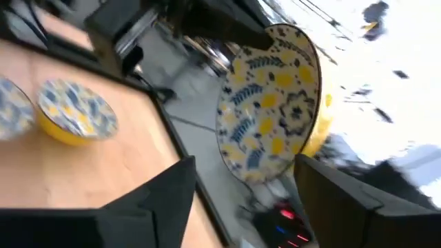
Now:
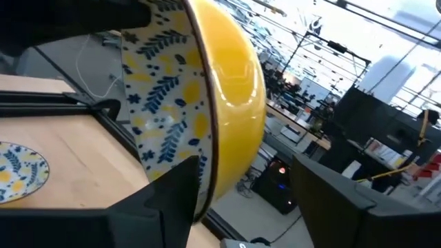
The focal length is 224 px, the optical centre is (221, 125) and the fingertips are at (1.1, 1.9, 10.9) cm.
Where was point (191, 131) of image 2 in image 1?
[257, 128]
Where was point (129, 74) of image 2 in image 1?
[232, 73]
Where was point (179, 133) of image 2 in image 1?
[248, 126]
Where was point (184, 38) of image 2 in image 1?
[282, 65]
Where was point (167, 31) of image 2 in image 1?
[273, 57]
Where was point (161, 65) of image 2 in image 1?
[256, 75]
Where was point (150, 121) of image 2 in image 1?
[231, 110]
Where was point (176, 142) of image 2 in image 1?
[244, 131]
